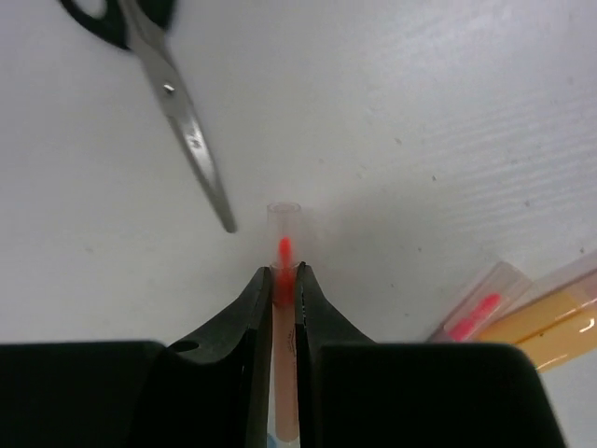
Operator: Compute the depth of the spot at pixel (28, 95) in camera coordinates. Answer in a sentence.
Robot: The distance between the lens and the spot at pixel (28, 95) is 18.9 centimeters.
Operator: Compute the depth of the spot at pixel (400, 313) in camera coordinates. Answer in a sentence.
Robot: The distance between the lens and the spot at pixel (400, 313) is 16.7 centimeters.
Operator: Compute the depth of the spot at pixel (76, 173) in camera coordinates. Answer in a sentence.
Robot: The distance between the lens and the spot at pixel (76, 173) is 19.3 centimeters.
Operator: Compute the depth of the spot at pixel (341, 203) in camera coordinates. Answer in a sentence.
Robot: The distance between the lens and the spot at pixel (341, 203) is 16.2 centimeters.
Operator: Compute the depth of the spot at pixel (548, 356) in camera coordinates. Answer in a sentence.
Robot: The distance between the lens and the spot at pixel (548, 356) is 14.1 centimeters.
